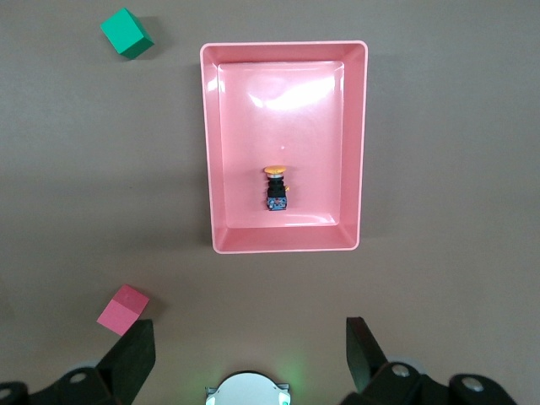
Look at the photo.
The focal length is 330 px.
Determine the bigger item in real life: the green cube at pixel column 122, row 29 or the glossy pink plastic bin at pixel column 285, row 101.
glossy pink plastic bin
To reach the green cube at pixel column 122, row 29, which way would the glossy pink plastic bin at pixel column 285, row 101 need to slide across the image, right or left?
left
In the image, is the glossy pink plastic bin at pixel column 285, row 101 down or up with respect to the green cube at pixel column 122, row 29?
down
